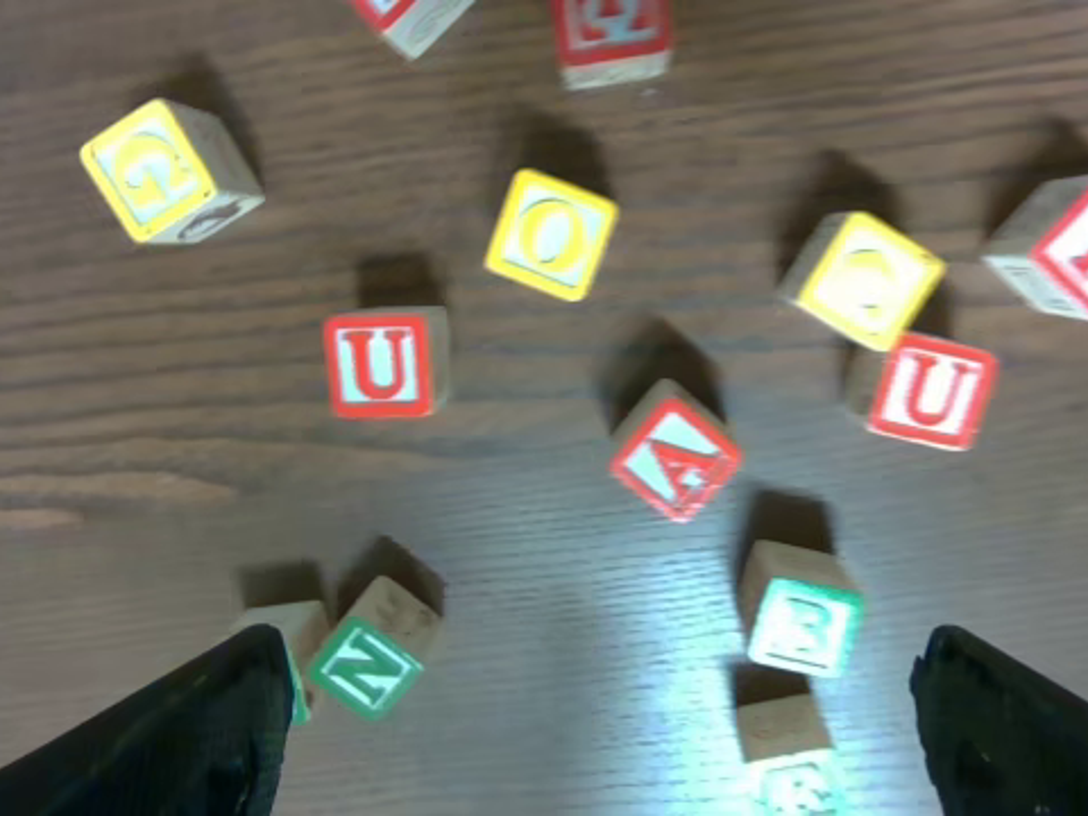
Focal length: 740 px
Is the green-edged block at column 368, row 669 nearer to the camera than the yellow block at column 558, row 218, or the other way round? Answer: the yellow block
